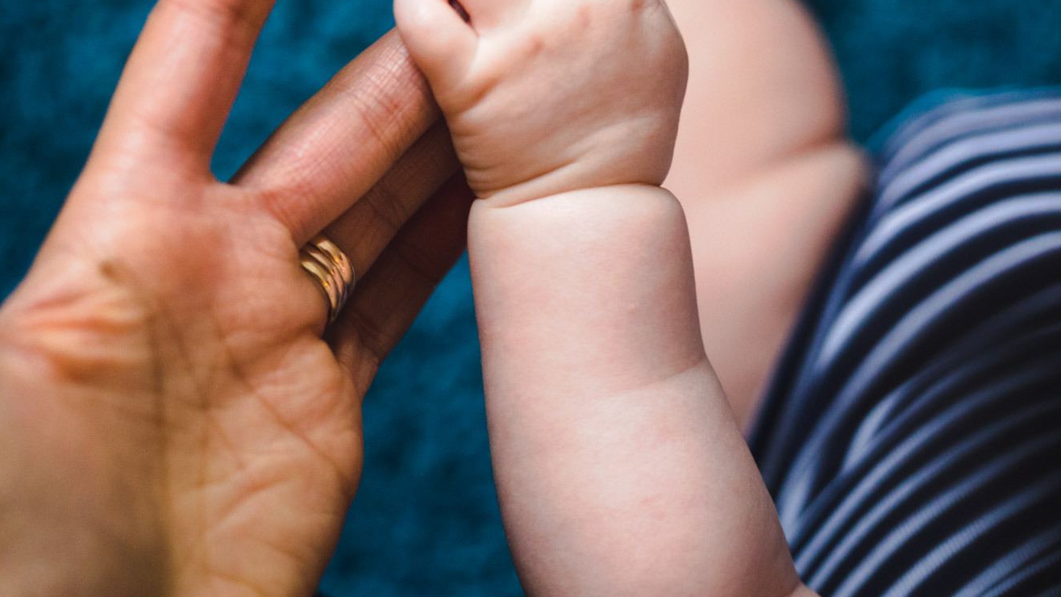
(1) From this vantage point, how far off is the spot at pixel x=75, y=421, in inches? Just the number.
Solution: 6.6
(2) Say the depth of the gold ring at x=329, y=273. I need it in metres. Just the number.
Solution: 0.211
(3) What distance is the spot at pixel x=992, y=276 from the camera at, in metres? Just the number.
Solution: 0.257
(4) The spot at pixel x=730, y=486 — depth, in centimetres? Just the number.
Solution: 20.3
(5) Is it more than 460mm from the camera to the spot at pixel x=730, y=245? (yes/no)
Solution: No
